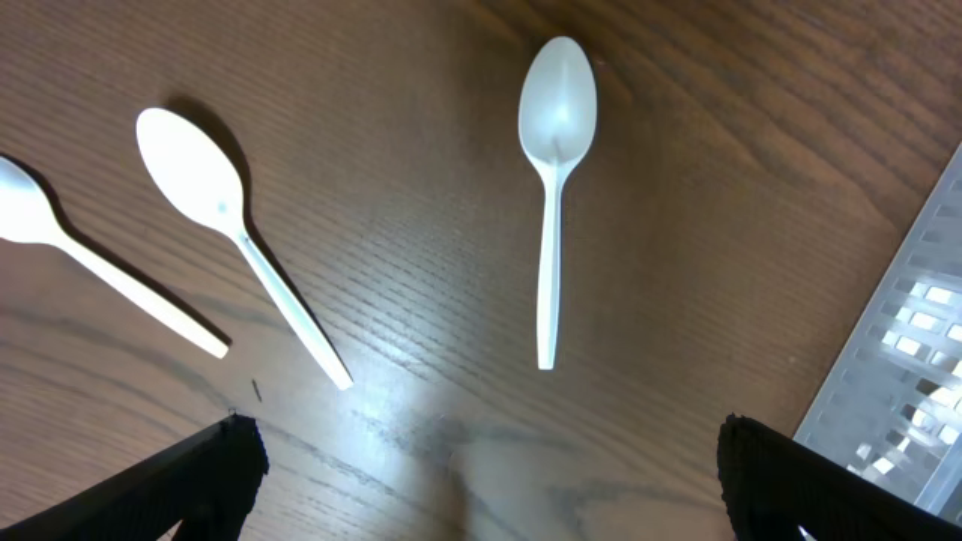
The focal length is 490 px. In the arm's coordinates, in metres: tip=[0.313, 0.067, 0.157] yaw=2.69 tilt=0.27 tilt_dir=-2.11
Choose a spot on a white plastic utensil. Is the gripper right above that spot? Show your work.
White plastic utensil: pixel (559, 98)
Where the gripper would land: (474, 275)
Offset right in the picture ~ 0.040 m
Offset up in the picture ~ 0.089 m
Picture right, in the arm's axes = (cos(yaw), sin(yaw)) = (cos(2.69), sin(2.69)) = (-0.900, 0.436)
Picture up, in the arm's axes = (-sin(yaw), cos(yaw)) = (-0.436, -0.900)
Move = offset right * picture right + offset up * picture up = 0.040 * (-0.900, 0.436) + 0.089 * (-0.436, -0.900) = (-0.075, -0.063) m
Target = tip + move = (0.313, 0.067) + (-0.075, -0.063) = (0.238, 0.004) m
Distance to move = sqrt((-0.075)**2 + (-0.063)**2) = 0.098 m
Lined up (within 0.02 m)? 0.098 >= 0.02, so no
